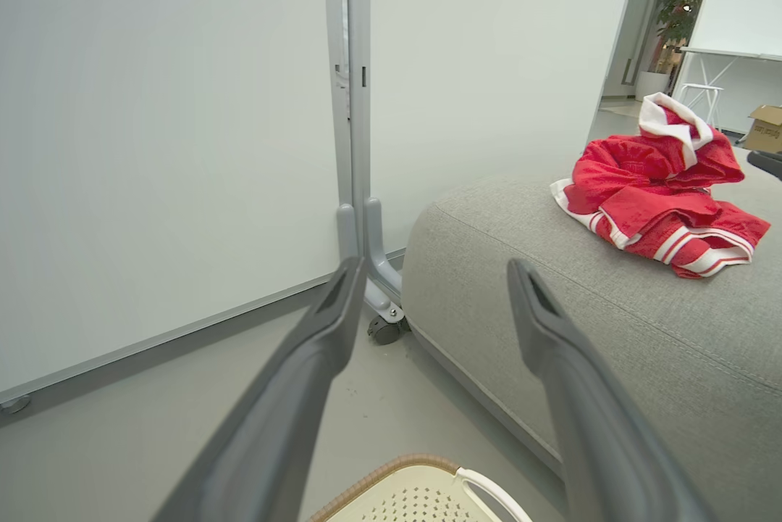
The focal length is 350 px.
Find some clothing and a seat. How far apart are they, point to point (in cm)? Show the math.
Clothing: at (657, 196), depth ≈ 37.7 cm
Seat: at (649, 325), depth ≈ 34.5 cm
Offset across the image ≈ 13.6 cm
Depth offset = 37.7 - 34.5 = 3.2 cm
Distance = √(offset across the image² + depth offset²) = √(13.6² + 3.2²) = 14.0 cm
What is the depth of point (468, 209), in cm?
53.0
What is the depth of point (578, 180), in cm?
44.5
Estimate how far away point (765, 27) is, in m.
2.684
